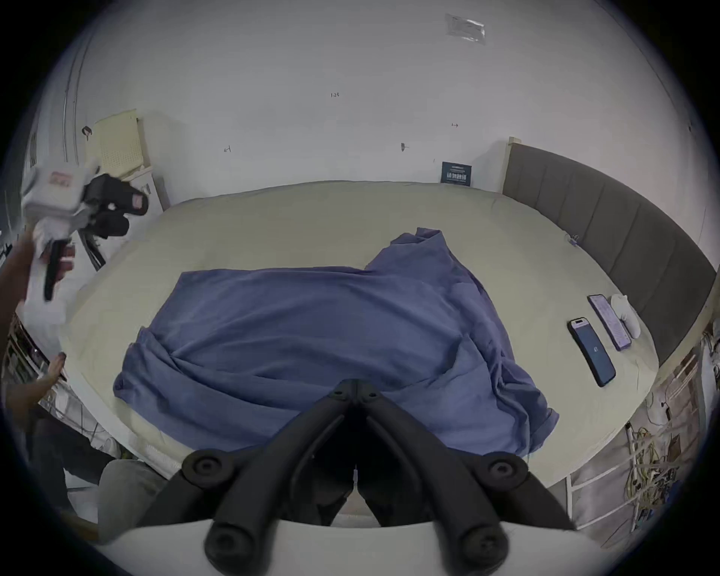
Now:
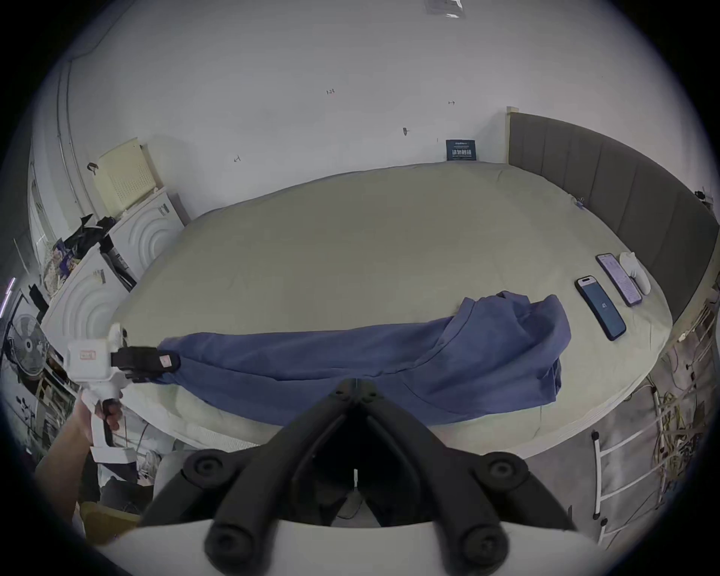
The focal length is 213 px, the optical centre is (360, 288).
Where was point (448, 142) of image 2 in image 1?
[444, 164]
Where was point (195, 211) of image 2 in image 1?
[177, 197]
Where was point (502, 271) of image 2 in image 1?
[494, 305]
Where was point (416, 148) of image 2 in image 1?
[411, 166]
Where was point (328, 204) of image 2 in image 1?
[312, 209]
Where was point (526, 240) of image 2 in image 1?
[519, 274]
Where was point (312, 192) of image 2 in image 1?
[297, 195]
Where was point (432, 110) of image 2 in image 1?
[434, 130]
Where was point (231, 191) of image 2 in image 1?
[216, 182]
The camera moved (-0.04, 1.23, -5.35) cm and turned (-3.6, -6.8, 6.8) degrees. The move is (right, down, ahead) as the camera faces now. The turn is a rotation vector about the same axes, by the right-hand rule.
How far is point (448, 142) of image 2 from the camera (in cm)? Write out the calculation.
Match in image 1: (444, 164)
Lens distortion: too large to triangulate
Estimated depth ≈ 91.5 cm
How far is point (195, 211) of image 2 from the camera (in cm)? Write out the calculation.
Match in image 1: (177, 197)
Lens distortion: too large to triangulate
Estimated depth ≈ 121.4 cm
